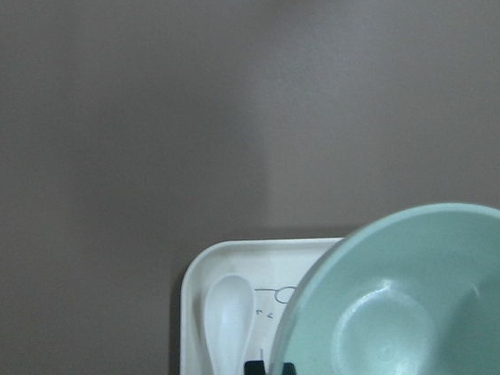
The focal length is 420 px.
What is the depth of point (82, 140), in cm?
29.3
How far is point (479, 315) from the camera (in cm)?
19.0
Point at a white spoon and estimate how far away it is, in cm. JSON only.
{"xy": [231, 299], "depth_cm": 28.6}
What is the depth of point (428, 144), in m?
0.363
